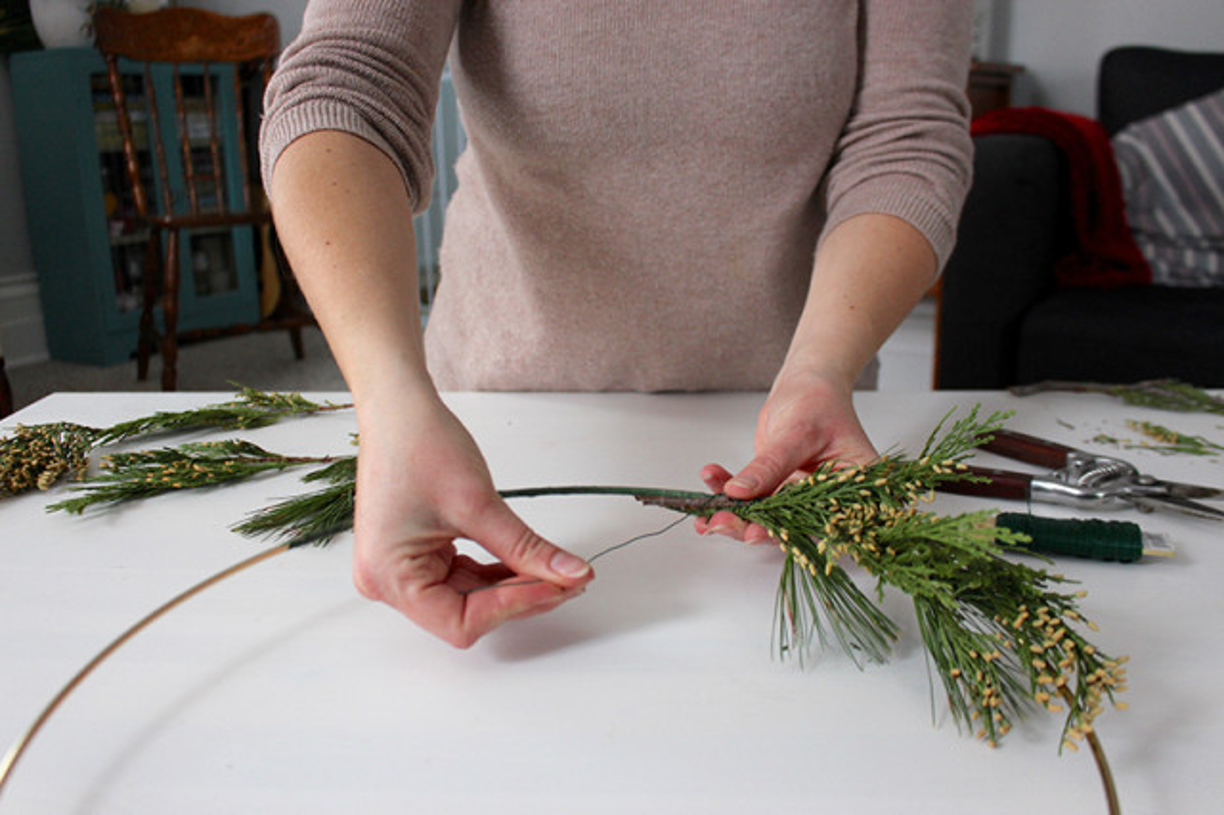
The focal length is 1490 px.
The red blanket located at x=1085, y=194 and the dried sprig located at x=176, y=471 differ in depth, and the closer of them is the dried sprig.
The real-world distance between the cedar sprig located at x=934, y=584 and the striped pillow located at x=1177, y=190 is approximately 2.25 m.
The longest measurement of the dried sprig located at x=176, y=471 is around 0.21 m.
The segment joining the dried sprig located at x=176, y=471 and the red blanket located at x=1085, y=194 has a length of 2.10 m.
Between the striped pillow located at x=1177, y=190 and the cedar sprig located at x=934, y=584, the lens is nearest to the cedar sprig.
